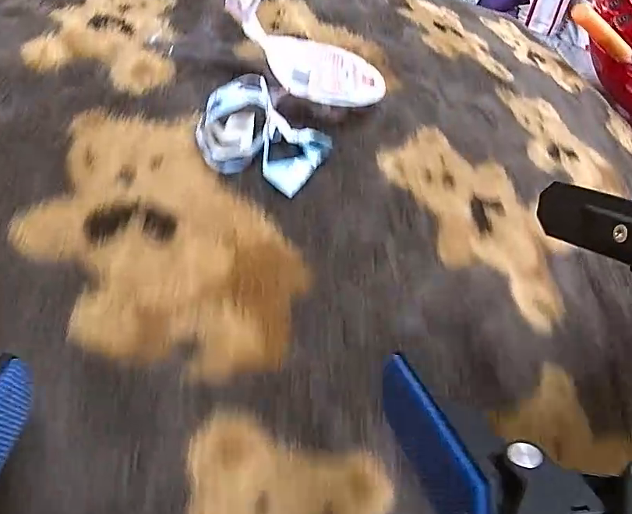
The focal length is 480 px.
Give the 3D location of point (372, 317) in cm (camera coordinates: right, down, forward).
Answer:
(2.2, 2.3, 18.4)

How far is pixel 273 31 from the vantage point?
29.3cm

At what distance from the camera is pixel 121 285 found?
15.8cm

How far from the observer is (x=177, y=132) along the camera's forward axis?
8.31 inches

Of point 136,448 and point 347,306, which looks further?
point 347,306

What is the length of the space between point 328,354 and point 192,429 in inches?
2.15

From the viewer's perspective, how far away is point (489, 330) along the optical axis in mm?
199

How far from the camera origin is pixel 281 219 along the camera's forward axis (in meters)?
0.199

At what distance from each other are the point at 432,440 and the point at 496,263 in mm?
149

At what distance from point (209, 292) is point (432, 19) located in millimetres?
352

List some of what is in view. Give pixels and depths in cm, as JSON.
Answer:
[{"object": "white packet", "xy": [318, 72], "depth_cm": 24.4}, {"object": "blue wrapper", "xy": [255, 139], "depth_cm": 20.7}, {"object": "bear-print blanket", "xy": [131, 271], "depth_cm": 16.3}]

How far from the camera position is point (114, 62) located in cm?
23.1

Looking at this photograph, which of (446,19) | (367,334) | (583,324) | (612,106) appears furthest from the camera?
(612,106)

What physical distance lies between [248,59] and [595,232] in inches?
8.39

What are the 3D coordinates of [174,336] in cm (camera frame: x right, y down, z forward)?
(-4.7, 2.7, 15.4)

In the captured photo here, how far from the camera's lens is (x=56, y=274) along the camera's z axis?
15.2cm

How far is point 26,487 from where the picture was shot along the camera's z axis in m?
0.109

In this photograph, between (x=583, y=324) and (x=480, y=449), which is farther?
(x=583, y=324)
